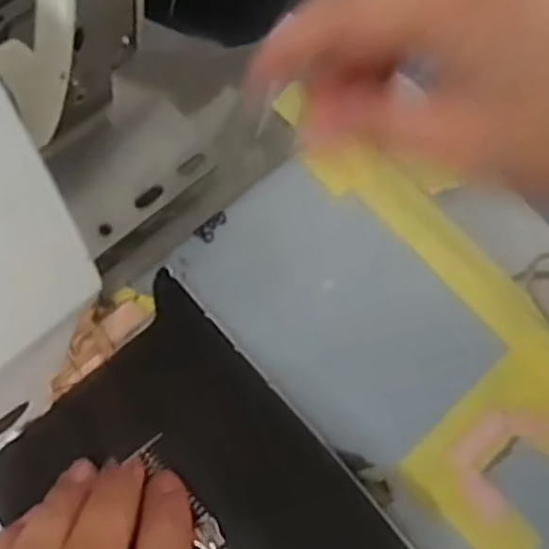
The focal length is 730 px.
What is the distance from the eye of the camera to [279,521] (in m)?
0.298

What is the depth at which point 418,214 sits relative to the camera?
1.171 feet

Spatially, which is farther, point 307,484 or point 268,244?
point 268,244

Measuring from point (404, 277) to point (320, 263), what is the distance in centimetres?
4.0

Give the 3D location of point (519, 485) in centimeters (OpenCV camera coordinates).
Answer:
(10.0, 8.7, 32.9)

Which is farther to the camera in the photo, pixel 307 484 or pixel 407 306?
pixel 407 306

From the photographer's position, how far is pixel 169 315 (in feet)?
1.050

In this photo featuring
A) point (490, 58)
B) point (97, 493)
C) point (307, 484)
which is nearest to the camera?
point (490, 58)

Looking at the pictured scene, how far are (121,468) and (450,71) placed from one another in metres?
0.186

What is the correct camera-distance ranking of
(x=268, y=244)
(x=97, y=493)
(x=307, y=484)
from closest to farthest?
(x=97, y=493)
(x=307, y=484)
(x=268, y=244)

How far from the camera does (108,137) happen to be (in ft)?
1.067

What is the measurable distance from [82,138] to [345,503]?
0.623 feet

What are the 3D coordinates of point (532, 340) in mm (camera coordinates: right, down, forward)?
(114, 28, 348)

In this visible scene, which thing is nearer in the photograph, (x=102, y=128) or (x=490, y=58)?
(x=490, y=58)

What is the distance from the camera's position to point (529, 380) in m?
0.344

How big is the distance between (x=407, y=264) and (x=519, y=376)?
68 millimetres

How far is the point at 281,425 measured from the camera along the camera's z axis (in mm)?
305

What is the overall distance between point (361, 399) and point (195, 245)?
9.8cm

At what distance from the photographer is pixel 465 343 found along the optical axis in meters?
0.344

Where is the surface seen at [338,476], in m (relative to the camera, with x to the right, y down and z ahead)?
(0.024, 0.078, 0.301)

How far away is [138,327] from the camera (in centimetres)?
31.6

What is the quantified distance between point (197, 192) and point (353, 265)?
0.079 metres

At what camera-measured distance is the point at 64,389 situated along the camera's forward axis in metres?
0.300
